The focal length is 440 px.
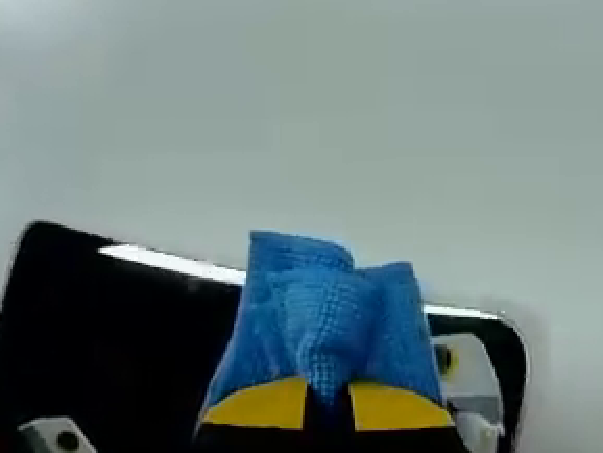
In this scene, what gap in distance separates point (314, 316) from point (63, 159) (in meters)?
0.17

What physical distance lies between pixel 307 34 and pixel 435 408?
0.16m

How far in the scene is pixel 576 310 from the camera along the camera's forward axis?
0.12 metres

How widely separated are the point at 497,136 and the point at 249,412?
0.12 metres

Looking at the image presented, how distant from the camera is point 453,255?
0.455 ft

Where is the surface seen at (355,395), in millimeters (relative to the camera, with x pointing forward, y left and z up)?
(98, -13, -40)

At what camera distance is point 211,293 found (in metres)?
0.15

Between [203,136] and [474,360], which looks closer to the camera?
[474,360]

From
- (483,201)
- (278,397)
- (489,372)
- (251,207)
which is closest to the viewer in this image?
(278,397)

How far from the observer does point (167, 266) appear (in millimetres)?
163

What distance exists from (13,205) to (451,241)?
0.715ft

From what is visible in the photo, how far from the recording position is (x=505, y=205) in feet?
0.46

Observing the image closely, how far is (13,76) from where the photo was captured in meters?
0.24

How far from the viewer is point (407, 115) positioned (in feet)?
0.52

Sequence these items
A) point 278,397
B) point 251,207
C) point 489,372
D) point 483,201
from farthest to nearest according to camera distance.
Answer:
point 251,207, point 483,201, point 489,372, point 278,397

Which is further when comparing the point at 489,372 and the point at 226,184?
the point at 226,184

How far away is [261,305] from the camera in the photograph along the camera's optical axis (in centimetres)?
12.2

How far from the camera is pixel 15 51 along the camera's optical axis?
0.26m

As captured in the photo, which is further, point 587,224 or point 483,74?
point 483,74

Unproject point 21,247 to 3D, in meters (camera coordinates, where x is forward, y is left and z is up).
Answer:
(0.189, 0.140, -0.014)

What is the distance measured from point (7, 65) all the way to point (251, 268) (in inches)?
10.44

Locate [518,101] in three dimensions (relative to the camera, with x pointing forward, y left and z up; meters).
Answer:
(0.148, -0.083, 0.046)
